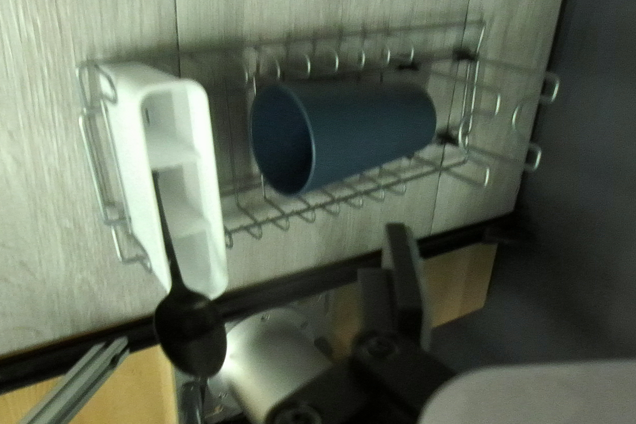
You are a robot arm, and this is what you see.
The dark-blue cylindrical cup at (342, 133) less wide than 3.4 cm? Nope.
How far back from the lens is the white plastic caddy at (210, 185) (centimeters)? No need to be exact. 35 cm.
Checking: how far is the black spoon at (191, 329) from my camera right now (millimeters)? Maybe 320 mm.
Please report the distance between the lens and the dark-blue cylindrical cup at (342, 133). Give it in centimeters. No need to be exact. About 40 cm from the camera.
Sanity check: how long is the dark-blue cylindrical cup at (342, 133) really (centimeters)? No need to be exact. It comes to about 16 cm.
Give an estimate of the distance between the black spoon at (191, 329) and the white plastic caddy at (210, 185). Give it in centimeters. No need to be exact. My estimate is 10 cm.
